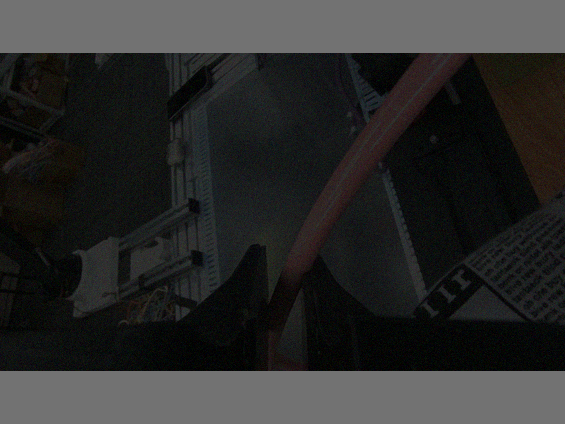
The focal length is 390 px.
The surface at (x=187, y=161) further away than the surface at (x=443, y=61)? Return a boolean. true
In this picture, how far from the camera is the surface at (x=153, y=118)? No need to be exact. 276 centimeters
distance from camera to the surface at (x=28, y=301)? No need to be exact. 326 centimeters
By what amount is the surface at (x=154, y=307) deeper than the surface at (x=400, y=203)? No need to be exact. 29 centimeters
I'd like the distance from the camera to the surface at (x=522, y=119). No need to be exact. 46 centimeters
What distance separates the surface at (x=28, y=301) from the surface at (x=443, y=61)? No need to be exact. 392 centimeters
